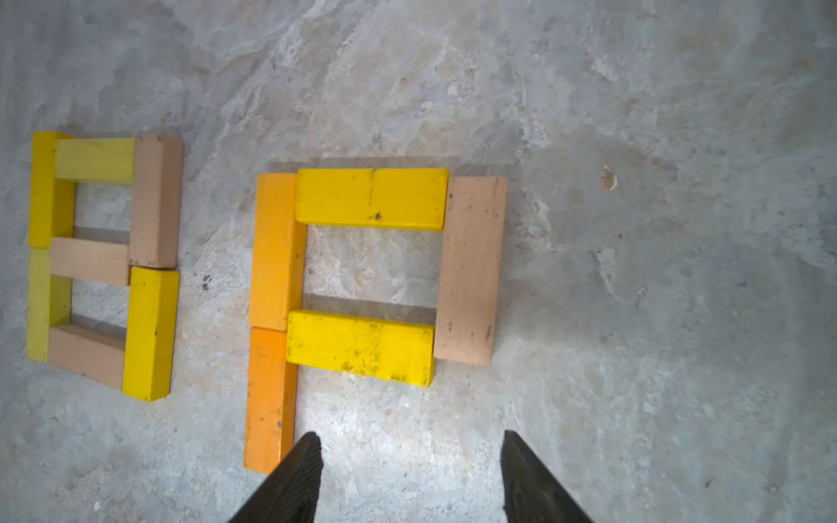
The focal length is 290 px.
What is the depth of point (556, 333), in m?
0.157
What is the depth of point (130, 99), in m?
0.243
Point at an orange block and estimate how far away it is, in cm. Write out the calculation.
Pixel: (271, 387)
Endpoints: (247, 399), (295, 402)
Span in pixels = √((295 - 247)² + (402 - 399)²) = 48 px
Actual span ≈ 3.1 cm
Depth = focal length × actual span / span in pixels = 290 × 3.1 / 48 = 18.7 cm
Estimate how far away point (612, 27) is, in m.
0.150
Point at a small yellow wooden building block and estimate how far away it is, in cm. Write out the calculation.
Pixel: (152, 302)
Endpoints: (145, 400), (155, 269)
Span in pixels = √((155 - 145)² + (400 - 269)²) = 131 px
Actual span ≈ 9.2 cm
Depth = focal length × actual span / span in pixels = 290 × 9.2 / 131 = 20.4 cm
